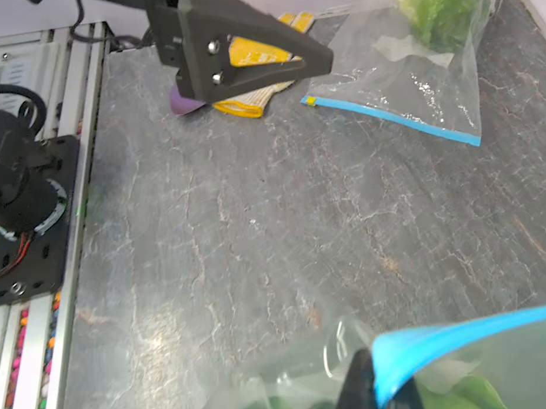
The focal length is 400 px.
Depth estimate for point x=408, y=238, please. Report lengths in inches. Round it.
18 inches
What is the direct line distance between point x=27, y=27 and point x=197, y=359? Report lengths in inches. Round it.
23 inches
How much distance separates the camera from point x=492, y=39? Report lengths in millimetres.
568 millimetres
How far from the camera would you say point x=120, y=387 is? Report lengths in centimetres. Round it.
46 centimetres
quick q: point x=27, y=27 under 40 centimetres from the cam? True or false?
false
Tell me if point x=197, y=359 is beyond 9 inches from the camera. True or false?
true
